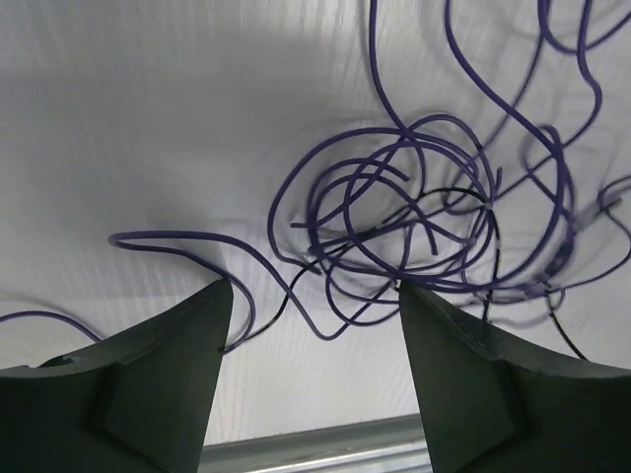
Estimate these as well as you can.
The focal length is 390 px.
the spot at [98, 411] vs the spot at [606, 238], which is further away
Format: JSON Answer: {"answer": "spot at [606, 238]"}
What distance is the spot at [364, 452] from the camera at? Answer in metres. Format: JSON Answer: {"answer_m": 0.269}
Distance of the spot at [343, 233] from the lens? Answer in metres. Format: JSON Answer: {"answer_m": 0.146}
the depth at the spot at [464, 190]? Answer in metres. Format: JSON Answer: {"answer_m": 0.145}
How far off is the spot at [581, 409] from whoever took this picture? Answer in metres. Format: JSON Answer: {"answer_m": 0.046}
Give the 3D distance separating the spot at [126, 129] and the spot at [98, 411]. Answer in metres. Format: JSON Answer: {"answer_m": 0.078}
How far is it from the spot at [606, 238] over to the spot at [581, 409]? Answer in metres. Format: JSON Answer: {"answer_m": 0.176}
